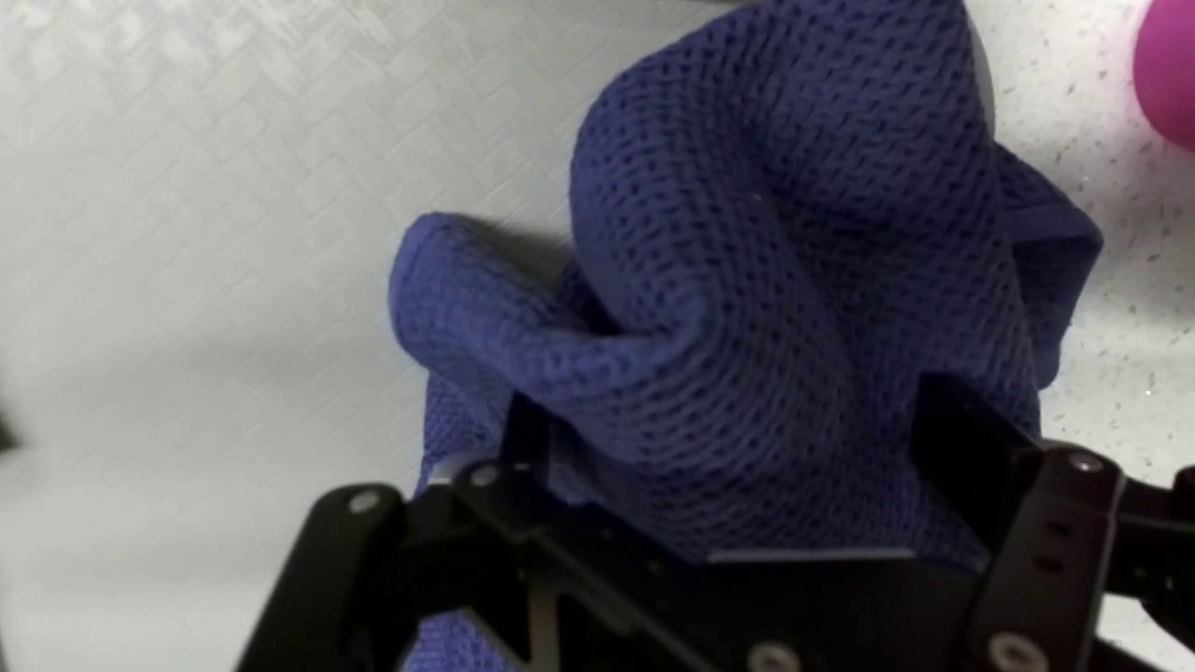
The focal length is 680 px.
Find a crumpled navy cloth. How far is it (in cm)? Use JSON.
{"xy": [793, 279], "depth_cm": 12.7}
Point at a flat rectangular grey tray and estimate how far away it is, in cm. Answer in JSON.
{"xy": [233, 279], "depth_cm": 19.4}
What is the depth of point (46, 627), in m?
0.236
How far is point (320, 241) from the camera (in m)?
0.190
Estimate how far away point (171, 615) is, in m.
0.235
